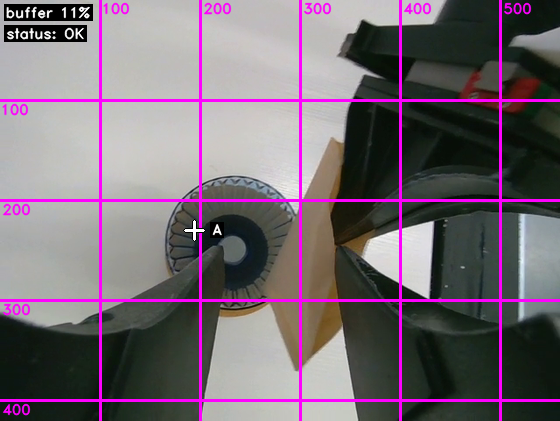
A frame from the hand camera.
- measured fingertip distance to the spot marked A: 13.6 cm
